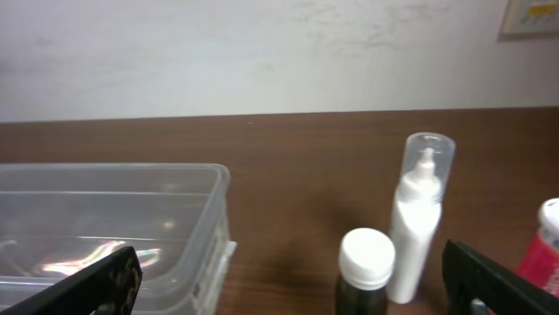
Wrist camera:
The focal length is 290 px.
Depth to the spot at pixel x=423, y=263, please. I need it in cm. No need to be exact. 22 centimetres
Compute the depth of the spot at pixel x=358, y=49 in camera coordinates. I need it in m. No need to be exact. 0.54 metres
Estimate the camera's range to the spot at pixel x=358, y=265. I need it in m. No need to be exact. 0.15 metres
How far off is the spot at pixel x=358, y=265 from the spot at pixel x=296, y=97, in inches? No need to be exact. 19 inches
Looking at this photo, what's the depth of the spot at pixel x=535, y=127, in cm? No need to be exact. 50 centimetres
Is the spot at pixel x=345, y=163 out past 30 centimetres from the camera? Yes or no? yes
